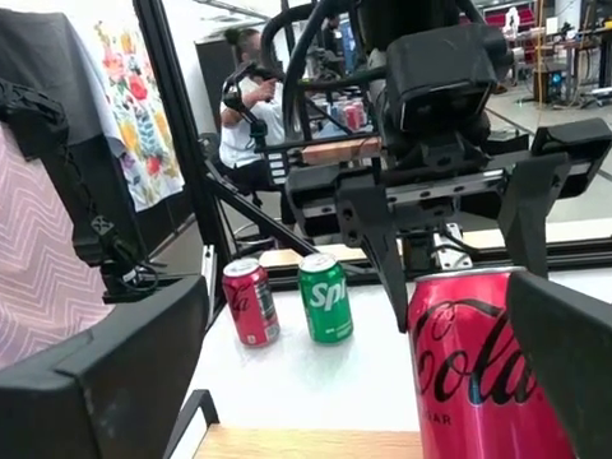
(1) The spot at column 590, row 435 or the spot at column 222, row 330, which one's closer?
Solution: spot at column 590, row 435
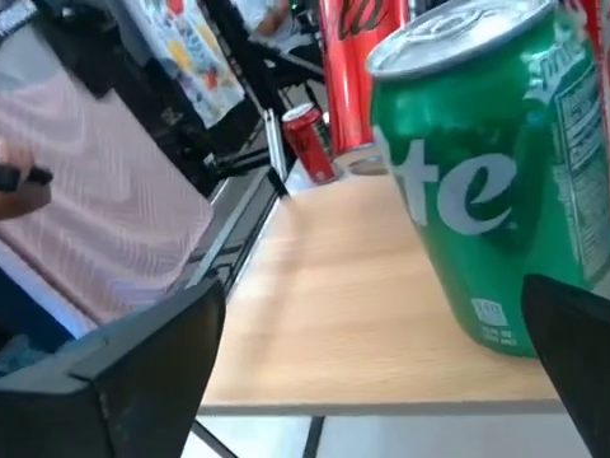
(2) The spot at column 592, row 182 or the spot at column 294, row 325, which one's closer?
Solution: spot at column 592, row 182
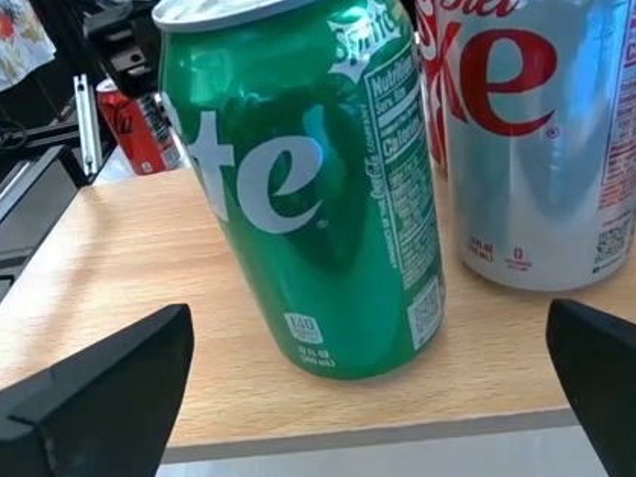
(3) The spot at column 510, row 421 or the spot at column 412, row 105, which one's closer?
Solution: spot at column 412, row 105
